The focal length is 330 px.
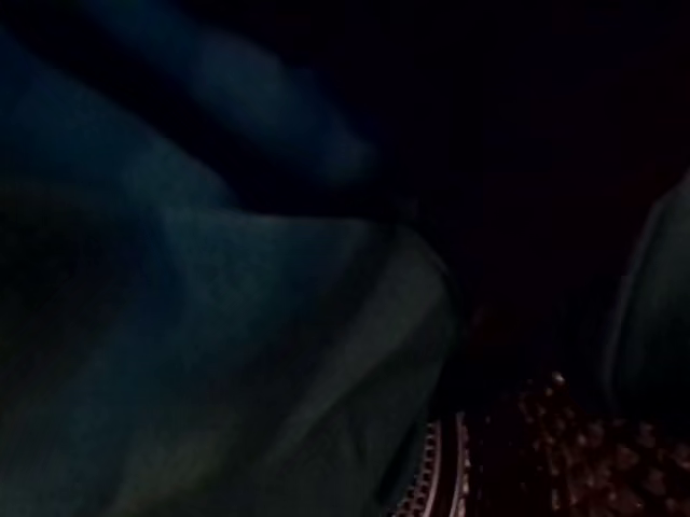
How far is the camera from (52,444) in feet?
0.127

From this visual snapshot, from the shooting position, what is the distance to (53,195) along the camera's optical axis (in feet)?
0.149

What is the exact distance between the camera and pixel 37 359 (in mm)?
41

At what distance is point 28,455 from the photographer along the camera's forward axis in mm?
37

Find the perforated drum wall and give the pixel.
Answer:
(562,430)

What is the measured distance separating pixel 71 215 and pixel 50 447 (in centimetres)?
3.0

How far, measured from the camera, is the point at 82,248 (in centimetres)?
4.7

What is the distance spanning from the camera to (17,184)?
43 mm

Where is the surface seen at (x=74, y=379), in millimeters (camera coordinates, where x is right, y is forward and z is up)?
(-36, 43, -14)

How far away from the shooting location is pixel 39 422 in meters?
0.039

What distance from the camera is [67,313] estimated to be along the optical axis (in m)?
0.044

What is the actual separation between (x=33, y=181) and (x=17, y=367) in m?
0.024

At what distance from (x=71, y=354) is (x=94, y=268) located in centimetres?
1.2

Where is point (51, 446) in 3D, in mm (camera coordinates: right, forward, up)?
(-36, 39, -21)
